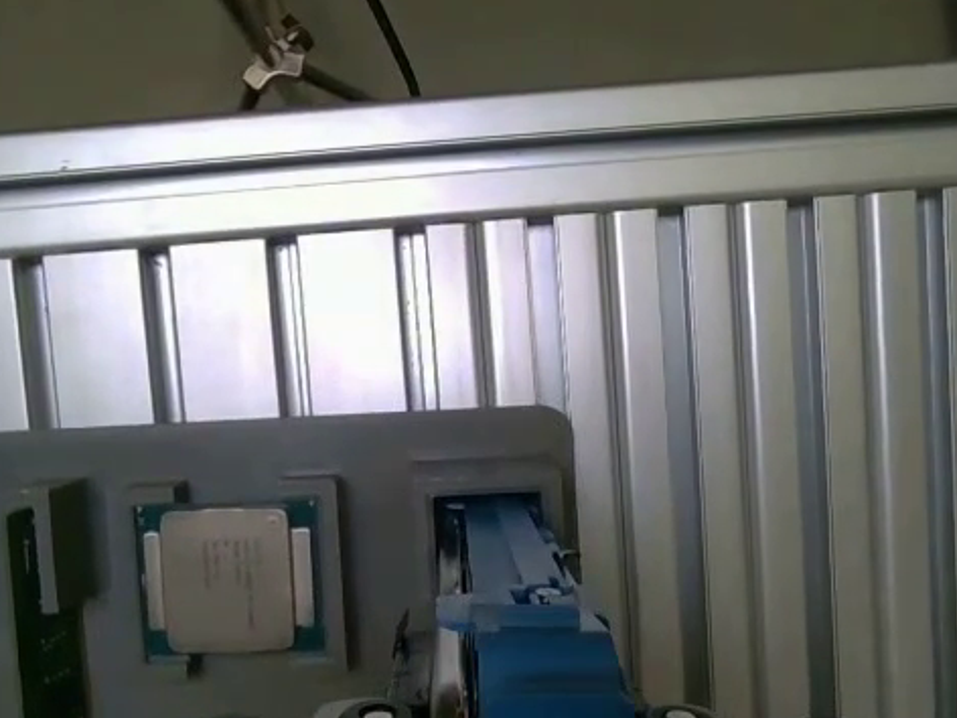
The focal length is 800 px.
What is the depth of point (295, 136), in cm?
24.0
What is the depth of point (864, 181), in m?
0.243
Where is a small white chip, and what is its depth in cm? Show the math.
Position in the image: (226, 558)
Opposite edges: (227, 510), (227, 652)
Apparent size = 652 - 510 = 142 px
Real size ~ 4.2 cm
Depth = focal length * real size / apparent size = 800 * 4.2 / 142 = 23.7 cm
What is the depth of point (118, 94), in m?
1.021
